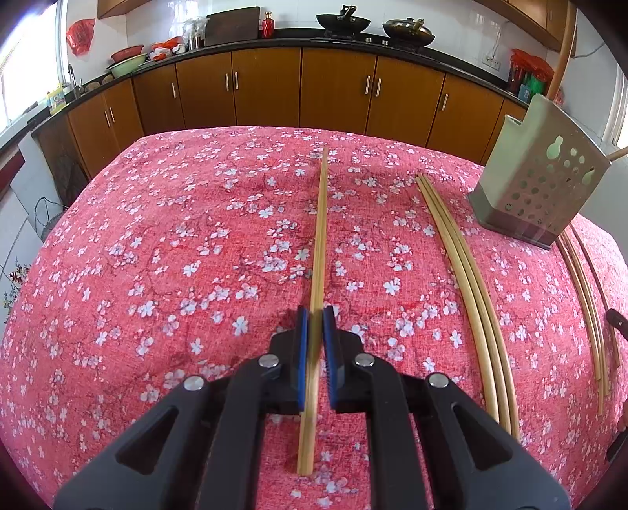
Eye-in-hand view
Is pixel (415,329) at a shallower depth than pixel (272,172)? (Y/N) Y.
Is pixel (432,371) at a shallower depth than pixel (394,310)? (Y/N) Y.
Is pixel (408,265) at a shallower depth than pixel (254,206)? (Y/N) Y.
what is distance between pixel (408,265) and pixel (415,329)
I need it in centimeters. 4.5
Under 300 cm from the camera, pixel (375,126)? (Y/N) Y.
What is the distance between pixel (432,371) and pixel (272,172), measured point to point (centimeters)? 19.7
